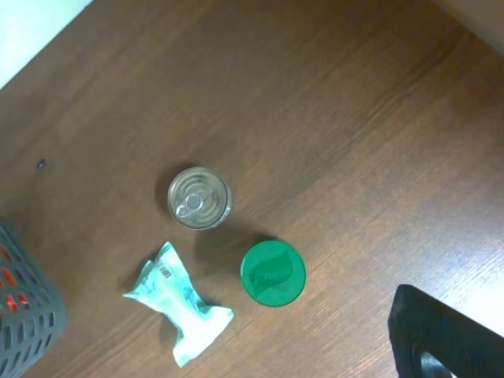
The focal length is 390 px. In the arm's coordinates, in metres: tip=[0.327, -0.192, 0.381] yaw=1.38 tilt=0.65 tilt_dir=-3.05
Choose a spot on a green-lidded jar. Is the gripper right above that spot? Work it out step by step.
Green-lidded jar: pixel (273, 270)
Spot straight below the gripper: (261, 253)
Gap right in the picture ~ 0.011 m
Gap up in the picture ~ -0.015 m
Picture right, in the arm's axes = (cos(yaw), sin(yaw)) = (cos(1.38), sin(1.38)) = (0.190, 0.982)
Picture up, in the arm's axes = (-sin(yaw), cos(yaw)) = (-0.982, 0.190)
Move = gap right * picture right + gap up * picture up = 0.011 * (0.190, 0.982) + (-0.015) * (-0.982, 0.190) = (0.017, 0.008) m
Goal = tip + move = (0.327, -0.192) + (0.017, 0.008) = (0.344, -0.184) m
Distance to move = sqrt(0.017**2 + 0.008**2) = 0.019 m
Lined up (within 0.02 m)? 0.019 < 0.02, so yes
